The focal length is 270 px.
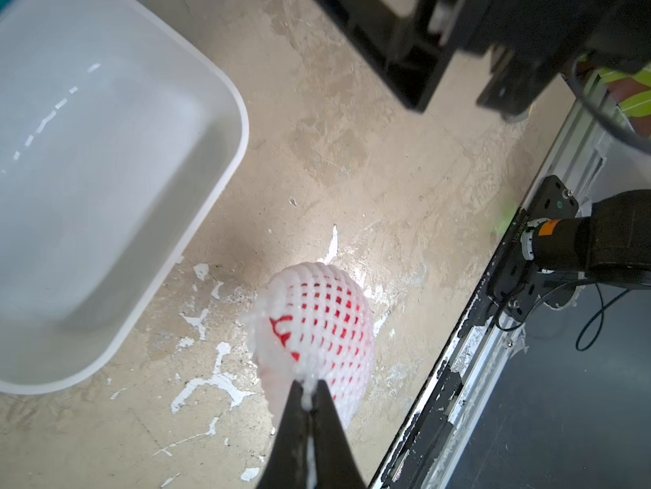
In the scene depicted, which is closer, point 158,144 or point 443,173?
point 158,144

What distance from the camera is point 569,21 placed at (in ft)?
0.217

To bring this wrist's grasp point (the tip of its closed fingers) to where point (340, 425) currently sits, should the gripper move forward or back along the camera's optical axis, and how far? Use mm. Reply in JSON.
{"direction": "back", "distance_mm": 22}

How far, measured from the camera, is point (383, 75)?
8.6 centimetres

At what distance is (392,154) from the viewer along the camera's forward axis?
333mm

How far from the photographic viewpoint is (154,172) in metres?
0.239

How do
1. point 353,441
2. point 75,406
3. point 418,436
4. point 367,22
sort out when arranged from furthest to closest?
point 418,436 > point 353,441 > point 75,406 > point 367,22

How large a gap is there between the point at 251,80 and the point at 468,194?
29.7 centimetres

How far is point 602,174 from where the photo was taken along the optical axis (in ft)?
1.532

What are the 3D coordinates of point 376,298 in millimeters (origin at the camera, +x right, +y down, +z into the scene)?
(57, 57, 320)

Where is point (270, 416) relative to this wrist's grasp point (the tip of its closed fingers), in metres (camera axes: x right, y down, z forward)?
(-0.050, 0.112, 0.178)

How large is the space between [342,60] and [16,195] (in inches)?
13.01

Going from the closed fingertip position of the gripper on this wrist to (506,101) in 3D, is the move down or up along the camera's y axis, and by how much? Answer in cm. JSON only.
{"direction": "up", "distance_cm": 9.0}

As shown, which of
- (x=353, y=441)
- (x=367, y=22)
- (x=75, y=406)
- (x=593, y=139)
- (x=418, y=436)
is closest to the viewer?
(x=367, y=22)

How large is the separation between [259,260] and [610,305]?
21.66 inches

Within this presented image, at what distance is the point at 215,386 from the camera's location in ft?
0.840

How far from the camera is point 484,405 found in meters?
0.368

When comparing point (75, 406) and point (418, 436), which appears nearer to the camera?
point (75, 406)

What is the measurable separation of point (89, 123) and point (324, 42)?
0.247 m

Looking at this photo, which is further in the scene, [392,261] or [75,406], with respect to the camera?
[392,261]

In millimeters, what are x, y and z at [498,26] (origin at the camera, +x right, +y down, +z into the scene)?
(40, -47, 65)

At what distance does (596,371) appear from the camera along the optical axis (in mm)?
443

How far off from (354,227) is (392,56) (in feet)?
0.765

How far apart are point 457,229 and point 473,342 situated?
13.8cm

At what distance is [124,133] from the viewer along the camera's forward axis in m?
0.231

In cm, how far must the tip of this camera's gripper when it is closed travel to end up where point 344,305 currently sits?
3.4

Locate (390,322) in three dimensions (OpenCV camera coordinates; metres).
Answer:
(0.075, 0.085, 0.326)
